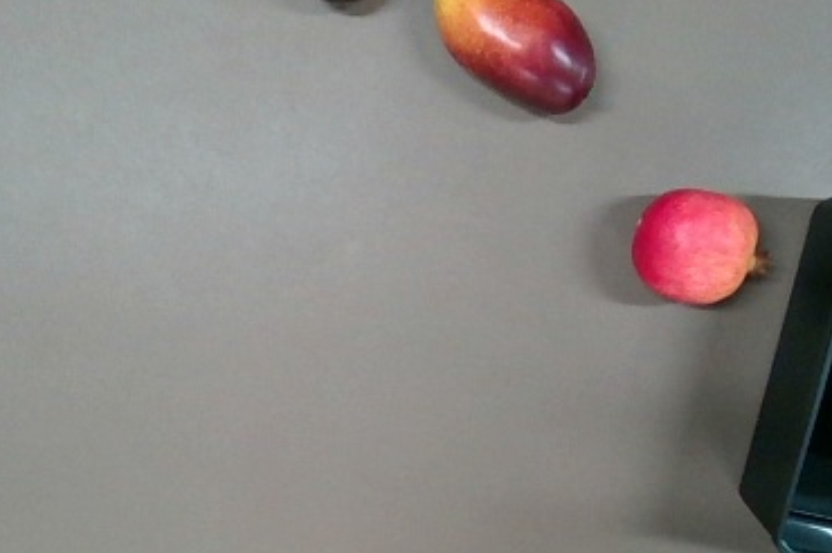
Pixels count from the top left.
Which way does the pinkish-red round fruit at pixel (695, 241) travel if it's shoved inward, toward the photo's middle, right or left?
Left

Which half of the picture (right or left) would you mask so that the pinkish-red round fruit at pixel (695, 241) disappears?
Right

